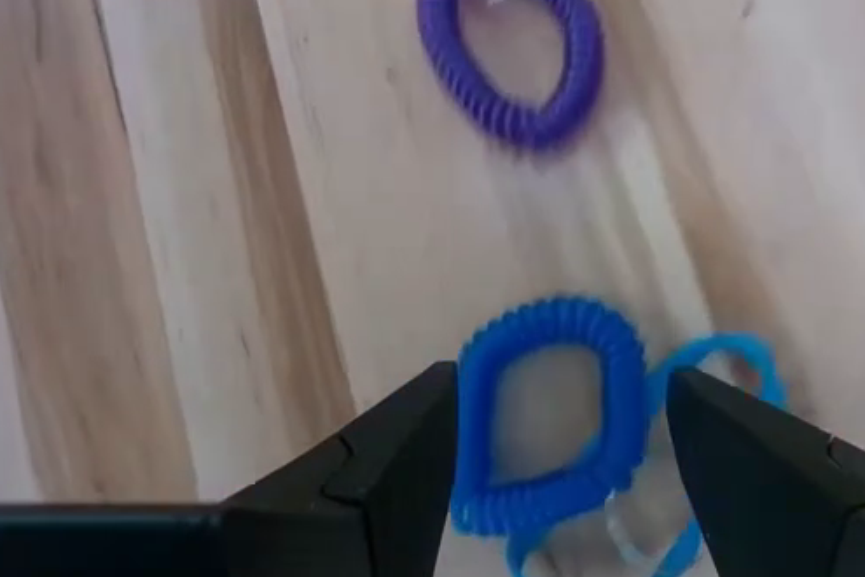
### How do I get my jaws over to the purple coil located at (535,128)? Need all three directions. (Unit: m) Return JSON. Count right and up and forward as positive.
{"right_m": -0.004, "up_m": 0.048, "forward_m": 0.045}

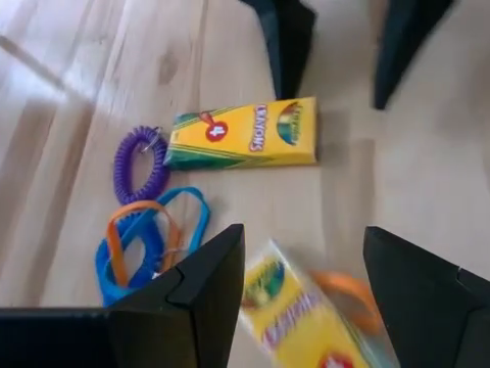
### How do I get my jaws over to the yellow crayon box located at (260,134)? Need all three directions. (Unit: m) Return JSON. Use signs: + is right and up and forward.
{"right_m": -0.018, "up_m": 0.017, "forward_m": 0.100}

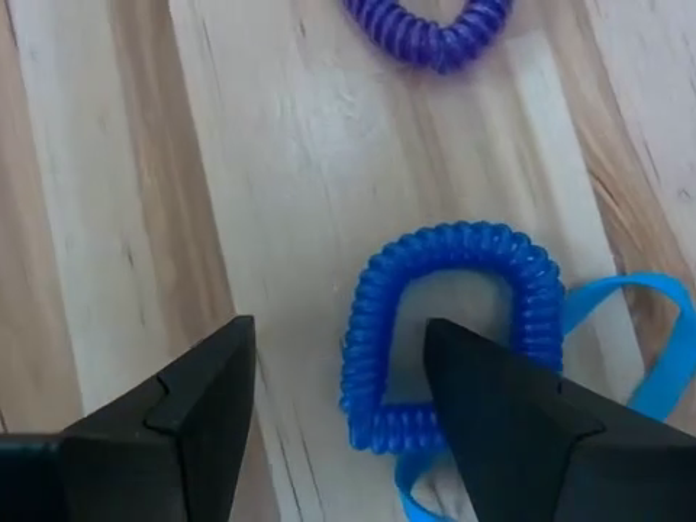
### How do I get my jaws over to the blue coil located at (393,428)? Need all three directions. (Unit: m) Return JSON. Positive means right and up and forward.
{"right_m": 0.010, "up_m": -0.012, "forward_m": -0.014}

